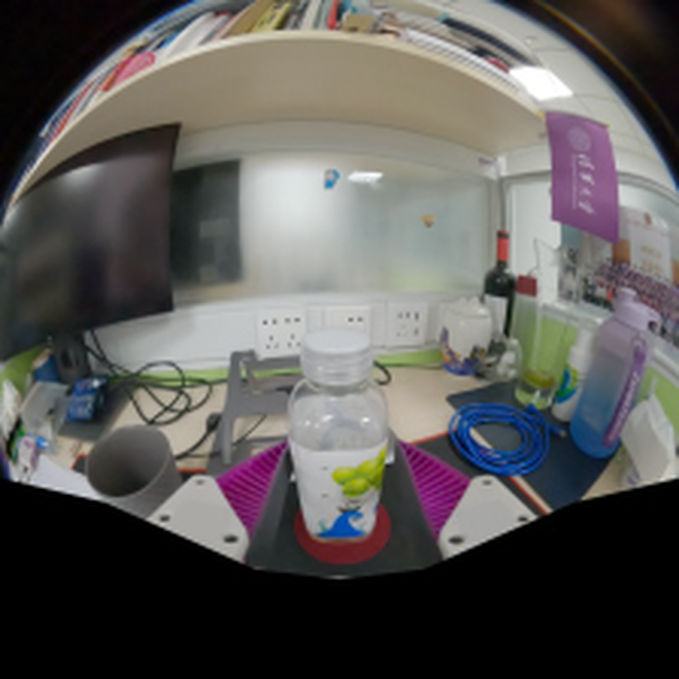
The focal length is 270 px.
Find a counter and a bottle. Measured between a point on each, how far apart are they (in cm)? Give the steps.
Counter: at (183, 425), depth ~ 32.8 cm
Bottle: at (341, 441), depth ~ 11.3 cm
Offset in the image plane ~ 25.0 cm
Depth offset = 32.8 - 11.3 = 21.5 cm
Straight-line distance = sqrt(offset in the image plane**2 + depth offset**2) = sqrt(25.0**2 + 21.5**2) = 33.0 cm
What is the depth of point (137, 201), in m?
0.261
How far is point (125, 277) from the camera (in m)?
0.291
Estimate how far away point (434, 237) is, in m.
0.467
